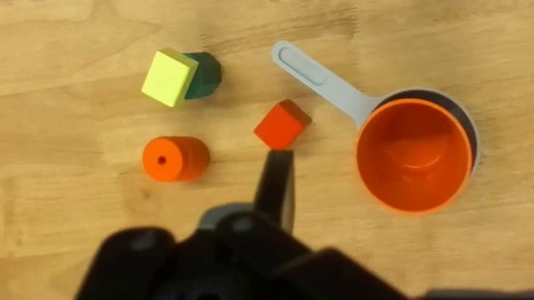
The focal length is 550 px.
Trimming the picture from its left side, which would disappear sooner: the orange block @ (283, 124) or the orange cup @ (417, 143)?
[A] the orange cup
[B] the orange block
B
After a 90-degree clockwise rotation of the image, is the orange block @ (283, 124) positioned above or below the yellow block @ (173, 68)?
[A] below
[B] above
A
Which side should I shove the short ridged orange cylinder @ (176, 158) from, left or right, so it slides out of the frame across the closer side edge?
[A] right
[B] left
A
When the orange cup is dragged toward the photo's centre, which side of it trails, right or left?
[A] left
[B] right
B
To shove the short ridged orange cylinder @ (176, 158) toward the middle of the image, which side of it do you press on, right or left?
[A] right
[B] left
B
